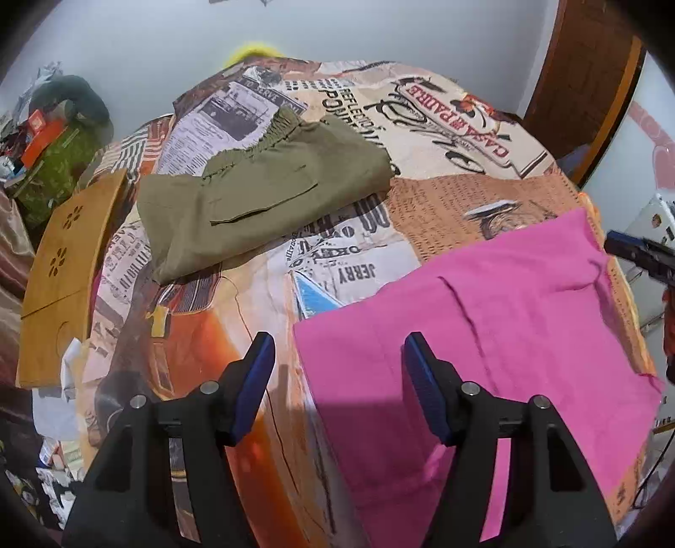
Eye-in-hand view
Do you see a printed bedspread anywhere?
Yes

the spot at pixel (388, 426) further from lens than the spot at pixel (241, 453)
No

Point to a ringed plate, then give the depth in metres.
Not visible

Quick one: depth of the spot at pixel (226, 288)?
0.238 metres

